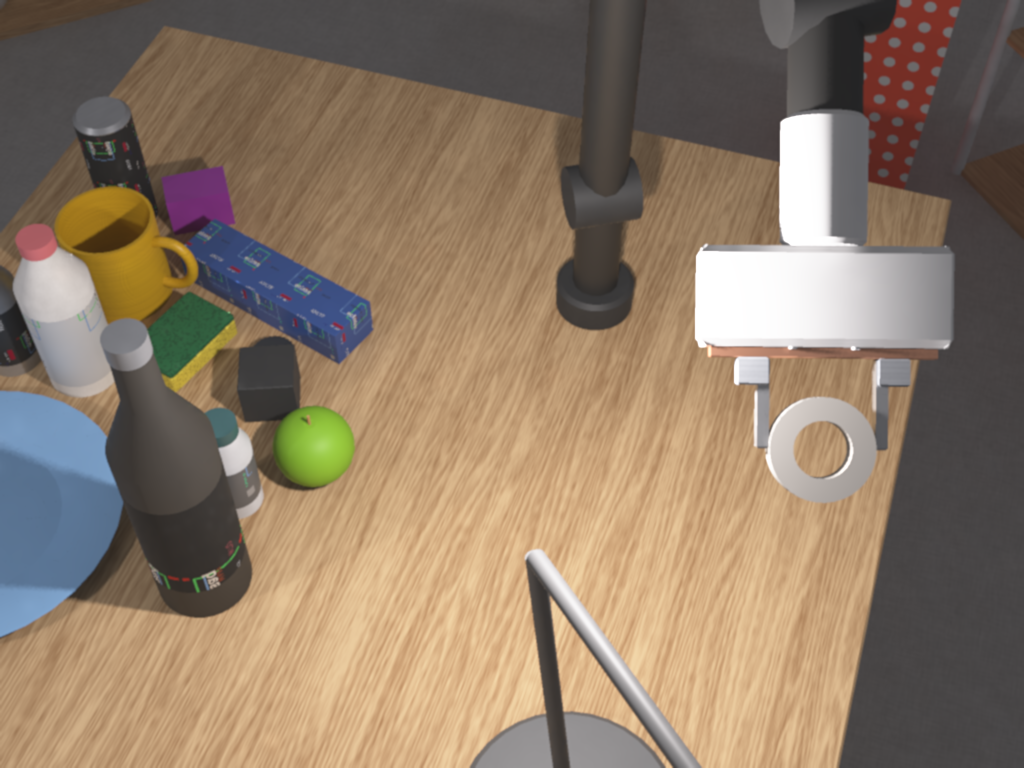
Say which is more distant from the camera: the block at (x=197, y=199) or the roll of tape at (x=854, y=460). the block
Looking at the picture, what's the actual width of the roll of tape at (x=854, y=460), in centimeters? 6 cm
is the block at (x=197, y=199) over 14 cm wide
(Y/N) N
